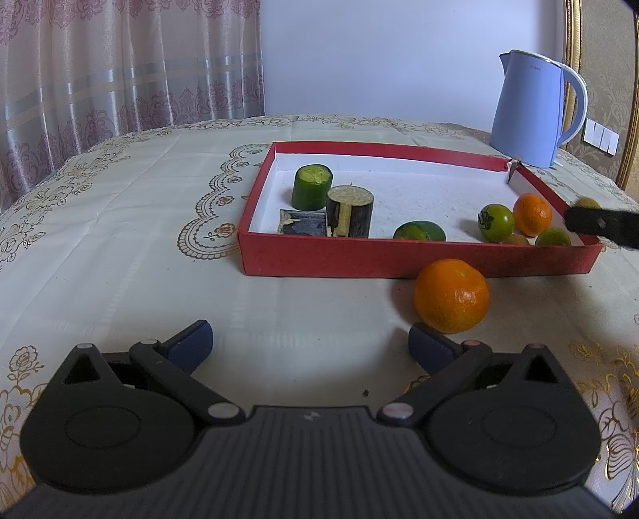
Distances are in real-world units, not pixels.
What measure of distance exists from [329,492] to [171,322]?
144 mm

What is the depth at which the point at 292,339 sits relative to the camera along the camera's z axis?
149mm

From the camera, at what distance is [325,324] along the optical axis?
15.8 centimetres

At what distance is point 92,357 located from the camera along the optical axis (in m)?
0.071

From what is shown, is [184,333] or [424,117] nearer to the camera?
[184,333]

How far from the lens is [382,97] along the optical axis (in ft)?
3.387

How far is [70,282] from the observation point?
17.4cm

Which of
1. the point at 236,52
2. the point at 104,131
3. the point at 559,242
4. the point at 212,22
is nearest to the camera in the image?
the point at 559,242

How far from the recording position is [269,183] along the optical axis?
277mm

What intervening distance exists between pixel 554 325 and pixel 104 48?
3.269 ft

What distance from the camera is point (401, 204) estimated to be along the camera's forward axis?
0.870ft

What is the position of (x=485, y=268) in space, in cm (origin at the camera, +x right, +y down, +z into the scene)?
(11.6, 1.0, 17.6)

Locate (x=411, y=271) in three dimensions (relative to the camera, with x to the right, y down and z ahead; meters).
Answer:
(0.062, 0.011, 0.179)

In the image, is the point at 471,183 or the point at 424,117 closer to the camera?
the point at 471,183

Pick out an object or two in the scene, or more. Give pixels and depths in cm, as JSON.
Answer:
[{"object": "glossy orange", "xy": [451, 296], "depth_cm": 13.8}]

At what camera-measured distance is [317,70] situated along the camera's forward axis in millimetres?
1047

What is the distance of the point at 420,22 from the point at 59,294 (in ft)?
4.046

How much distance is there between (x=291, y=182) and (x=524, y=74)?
0.497 m
